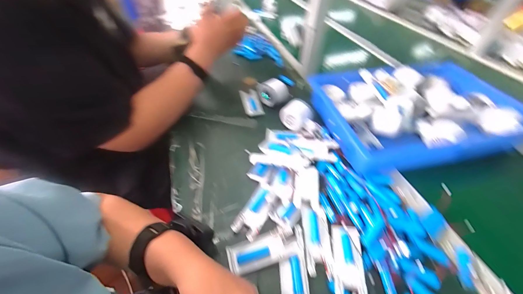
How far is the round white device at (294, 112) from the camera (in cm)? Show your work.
Edge pixels: (283, 124), (308, 103)
True size ≈ 7.8 cm
Size in the image = √((308 − 283)² + (124 − 103)²) = 33 px
Focal length ≈ 220 px
Distance = focal length × true size / size in the image = 220 × 7.8 / 33 = 52.0 cm
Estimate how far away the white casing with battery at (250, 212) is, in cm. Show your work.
Edge pixels: (266, 189), (235, 233)
True size ≈ 9.7 cm
Size in the image = √((266 − 235)² + (233 − 189)²) = 54 px
Distance = focal length × true size / size in the image = 220 × 9.7 / 54 = 39.5 cm
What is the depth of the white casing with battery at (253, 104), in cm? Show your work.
Edge pixels: (249, 89), (258, 116)
True size ≈ 7.7 cm
Size in the image = √((258 − 249)² + (116 − 89)²) = 28 px
Distance = focal length × true size / size in the image = 220 × 7.7 / 28 = 60.5 cm
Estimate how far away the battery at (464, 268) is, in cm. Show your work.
Edge pixels: (462, 246), (466, 289)
True size ≈ 6.5 cm
Size in the image = √((466 − 462)² + (289 − 246)²) = 43 px
Distance = focal length × true size / size in the image = 220 × 6.5 / 43 = 33.3 cm
